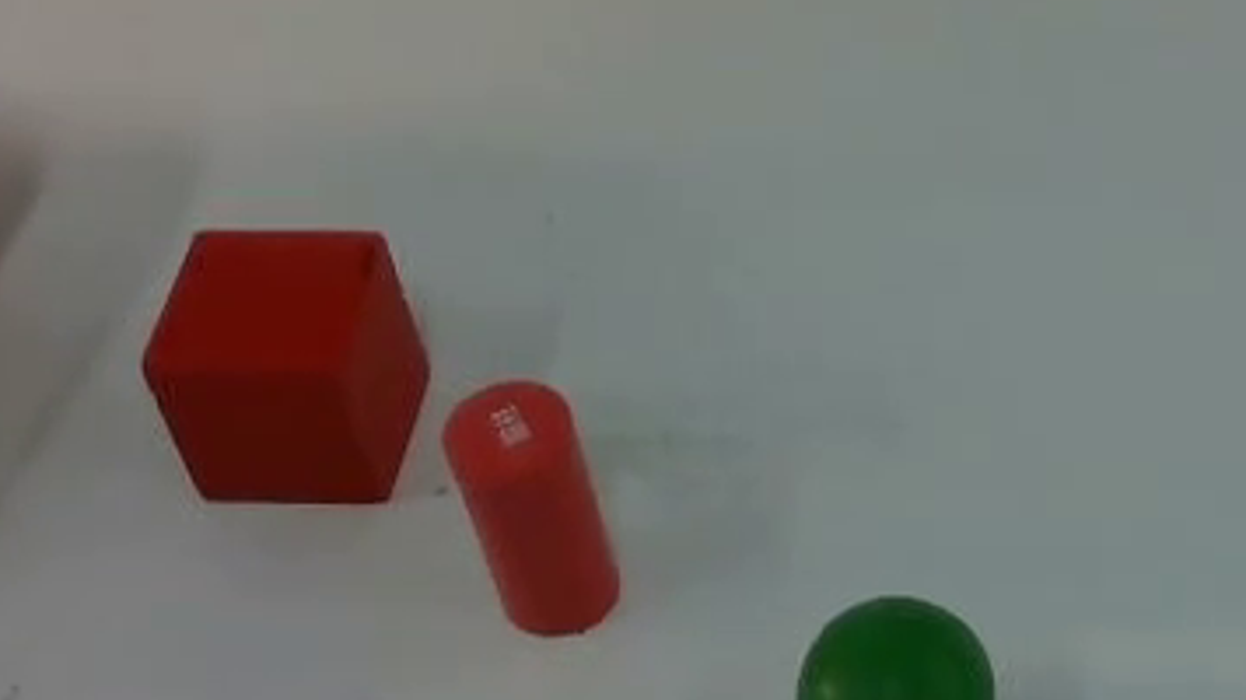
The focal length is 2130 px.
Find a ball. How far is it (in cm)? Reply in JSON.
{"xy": [894, 698], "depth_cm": 45.3}
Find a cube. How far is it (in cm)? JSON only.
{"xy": [288, 362], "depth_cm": 50.5}
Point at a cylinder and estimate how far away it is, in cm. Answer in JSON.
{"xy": [533, 509], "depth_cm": 47.8}
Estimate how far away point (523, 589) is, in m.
0.499
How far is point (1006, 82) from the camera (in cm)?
64.2
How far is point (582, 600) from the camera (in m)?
0.506
